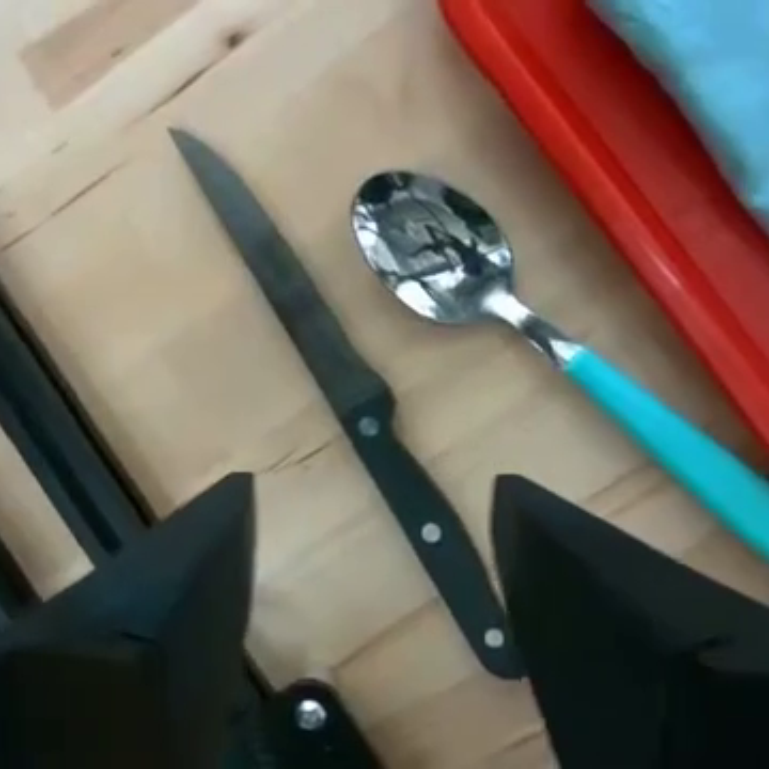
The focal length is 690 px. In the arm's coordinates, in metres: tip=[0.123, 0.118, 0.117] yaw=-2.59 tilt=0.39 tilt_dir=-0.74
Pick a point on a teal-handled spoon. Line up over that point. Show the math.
Teal-handled spoon: at (573, 362)
Going straight down, the gripper lands at: (394, 456)
Gap right in the picture: about 0.056 m
Gap up in the picture: about 0.030 m
Picture right, in the arm's axes = (cos(yaw), sin(yaw)) = (cos(-2.59), sin(-2.59)) = (-0.852, -0.524)
Picture up, in the arm's axes = (-sin(yaw), cos(yaw)) = (0.524, -0.852)
Move = gap right * picture right + gap up * picture up = 0.056 * (-0.852, -0.524) + 0.030 * (0.524, -0.852) = (-0.032, -0.055) m
Goal = tip + move = (0.123, 0.118) + (-0.032, -0.055) = (0.091, 0.063) m
Distance to move = sqrt((-0.032)^2 + (-0.055)^2) = 0.064 m
Lined up already (within 0.02 m)? 0.064 >= 0.02, so no
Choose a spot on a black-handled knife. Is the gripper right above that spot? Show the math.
Black-handled knife: at (347, 406)
Going straight down, the gripper lands at: (394, 456)
Gap right in the picture: about -0.015 m
Gap up in the picture: about 0.016 m
Picture right, in the arm's axes = (cos(yaw), sin(yaw)) = (cos(-2.59), sin(-2.59)) = (-0.852, -0.524)
Picture up, in the arm's axes = (-sin(yaw), cos(yaw)) = (0.524, -0.852)
Move = gap right * picture right + gap up * picture up = -0.015 * (-0.852, -0.524) + 0.016 * (0.524, -0.852) = (0.021, -0.006) m
Goal = tip + move = (0.123, 0.118) + (0.021, -0.006) = (0.144, 0.112) m
Distance to move = sqrt(0.021^2 + (-0.006)^2) = 0.022 m
Lined up (within 0.02 m)? 0.022 >= 0.02, so no
